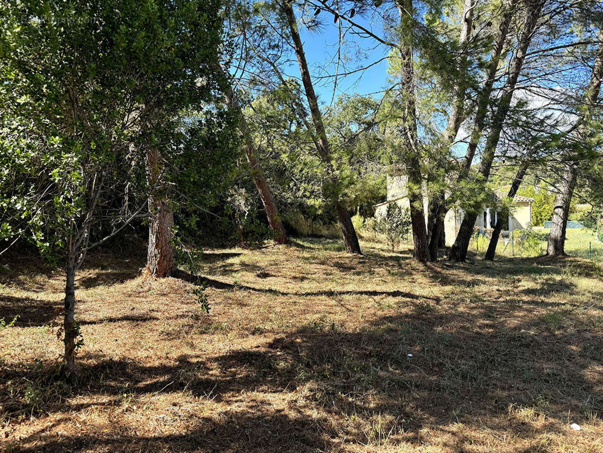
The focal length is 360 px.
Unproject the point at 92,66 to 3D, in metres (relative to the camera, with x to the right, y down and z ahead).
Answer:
(-1.61, -1.23, 2.80)

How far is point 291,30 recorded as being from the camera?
842 cm

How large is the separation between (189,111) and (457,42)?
5.27m

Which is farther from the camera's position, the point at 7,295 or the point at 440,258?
the point at 440,258

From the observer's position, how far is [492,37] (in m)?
6.94

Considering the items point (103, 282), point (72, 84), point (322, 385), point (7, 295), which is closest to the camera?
point (72, 84)

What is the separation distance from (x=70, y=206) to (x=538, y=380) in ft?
16.1

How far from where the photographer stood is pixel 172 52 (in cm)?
312

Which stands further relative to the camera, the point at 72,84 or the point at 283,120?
the point at 283,120

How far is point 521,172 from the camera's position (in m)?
9.20

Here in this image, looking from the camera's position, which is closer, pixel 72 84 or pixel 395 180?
pixel 72 84

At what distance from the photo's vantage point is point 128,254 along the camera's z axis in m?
11.3

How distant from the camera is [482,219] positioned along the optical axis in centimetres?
2372

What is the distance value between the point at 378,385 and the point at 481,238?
1513cm

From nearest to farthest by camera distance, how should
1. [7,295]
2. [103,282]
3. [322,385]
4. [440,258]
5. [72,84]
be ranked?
1. [72,84]
2. [322,385]
3. [7,295]
4. [103,282]
5. [440,258]

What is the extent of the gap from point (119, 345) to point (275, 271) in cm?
533

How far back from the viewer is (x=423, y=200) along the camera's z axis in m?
8.94

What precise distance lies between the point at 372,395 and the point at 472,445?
999mm

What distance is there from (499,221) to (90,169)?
10.4m

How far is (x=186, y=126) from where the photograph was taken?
4.10m

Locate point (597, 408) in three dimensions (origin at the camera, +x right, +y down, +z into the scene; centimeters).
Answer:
(285, 175, 352)

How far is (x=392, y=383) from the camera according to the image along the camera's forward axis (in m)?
3.96

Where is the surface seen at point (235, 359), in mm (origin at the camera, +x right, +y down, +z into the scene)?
(-798, 1593, 4383)
